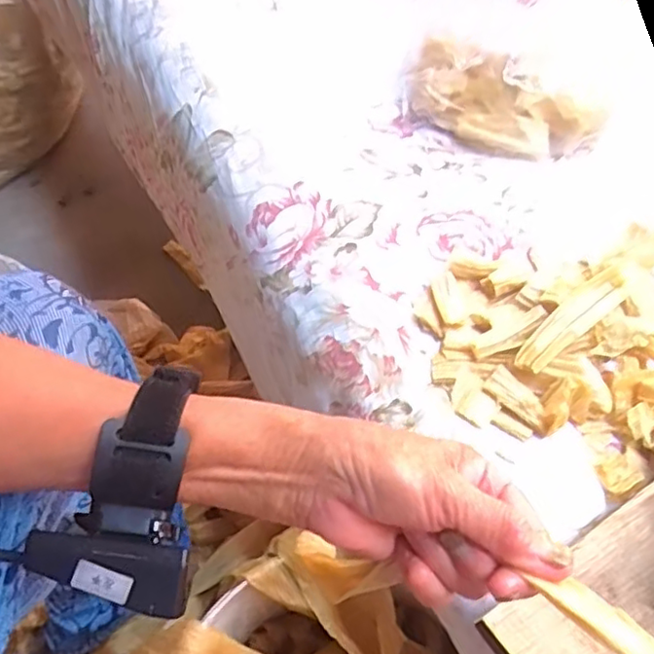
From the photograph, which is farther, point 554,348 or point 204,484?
point 554,348

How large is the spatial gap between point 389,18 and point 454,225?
28.7 centimetres

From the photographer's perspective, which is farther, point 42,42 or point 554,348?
point 42,42

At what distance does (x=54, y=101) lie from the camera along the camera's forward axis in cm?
93.4

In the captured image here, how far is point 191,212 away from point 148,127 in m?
0.115

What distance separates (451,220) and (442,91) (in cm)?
13.6

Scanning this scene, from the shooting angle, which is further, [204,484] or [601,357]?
[601,357]

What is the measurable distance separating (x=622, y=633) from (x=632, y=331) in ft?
0.693

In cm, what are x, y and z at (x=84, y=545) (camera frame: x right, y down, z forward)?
(-10.3, 9.3, 26.7)

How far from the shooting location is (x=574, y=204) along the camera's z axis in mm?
480

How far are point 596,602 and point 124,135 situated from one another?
2.151 ft

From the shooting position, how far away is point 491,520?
0.832 ft

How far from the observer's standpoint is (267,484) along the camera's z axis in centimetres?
27.0

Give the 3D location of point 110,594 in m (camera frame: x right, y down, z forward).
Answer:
(-0.091, 0.113, 0.265)

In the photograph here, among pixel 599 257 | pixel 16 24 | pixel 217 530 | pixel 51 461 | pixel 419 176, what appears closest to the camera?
pixel 51 461

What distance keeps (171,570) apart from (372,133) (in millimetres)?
386

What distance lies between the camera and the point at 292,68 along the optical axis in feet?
1.878

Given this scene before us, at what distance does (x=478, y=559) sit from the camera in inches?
10.28

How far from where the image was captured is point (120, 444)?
0.254 metres

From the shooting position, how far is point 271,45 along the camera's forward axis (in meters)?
0.592

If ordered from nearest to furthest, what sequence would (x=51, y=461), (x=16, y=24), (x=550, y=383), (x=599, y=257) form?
(x=51, y=461), (x=550, y=383), (x=599, y=257), (x=16, y=24)

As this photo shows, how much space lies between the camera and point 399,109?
1.778 ft

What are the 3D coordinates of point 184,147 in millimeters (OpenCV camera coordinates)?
(-127, -160, 561)
